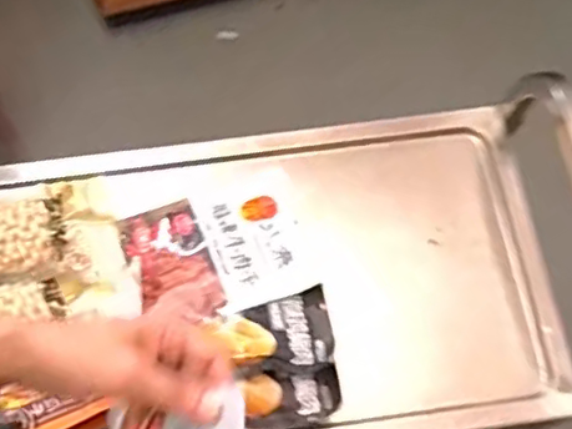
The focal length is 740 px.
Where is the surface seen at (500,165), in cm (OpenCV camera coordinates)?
(26.6, -5.6, 96.4)

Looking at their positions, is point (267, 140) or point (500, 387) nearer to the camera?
point (500, 387)

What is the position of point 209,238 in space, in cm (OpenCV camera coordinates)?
(-9.0, 3.1, 86.1)

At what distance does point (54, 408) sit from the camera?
0.715 meters

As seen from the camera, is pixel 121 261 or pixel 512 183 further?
pixel 512 183

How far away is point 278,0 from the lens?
1.893m

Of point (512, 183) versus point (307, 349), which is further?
point (512, 183)

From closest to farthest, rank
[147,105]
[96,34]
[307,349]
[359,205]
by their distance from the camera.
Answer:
1. [307,349]
2. [359,205]
3. [96,34]
4. [147,105]

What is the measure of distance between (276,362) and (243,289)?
0.315 ft

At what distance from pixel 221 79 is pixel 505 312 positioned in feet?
4.487

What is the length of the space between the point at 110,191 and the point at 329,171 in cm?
26.7

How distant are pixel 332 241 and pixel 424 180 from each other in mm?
149

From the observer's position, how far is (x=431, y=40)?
7.235ft

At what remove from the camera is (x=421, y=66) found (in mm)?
2265

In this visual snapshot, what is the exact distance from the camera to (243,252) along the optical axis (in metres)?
0.852

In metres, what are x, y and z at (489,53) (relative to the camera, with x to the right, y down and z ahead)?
(0.584, -0.454, 2.289)

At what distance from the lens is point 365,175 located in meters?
0.922

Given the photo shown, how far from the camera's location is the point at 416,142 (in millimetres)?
948

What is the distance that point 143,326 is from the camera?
0.426 m

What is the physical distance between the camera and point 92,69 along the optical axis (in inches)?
72.98

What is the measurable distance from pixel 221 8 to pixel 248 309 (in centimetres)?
123.0

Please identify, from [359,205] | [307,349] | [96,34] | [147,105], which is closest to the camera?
[307,349]

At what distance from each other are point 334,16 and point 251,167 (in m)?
1.213
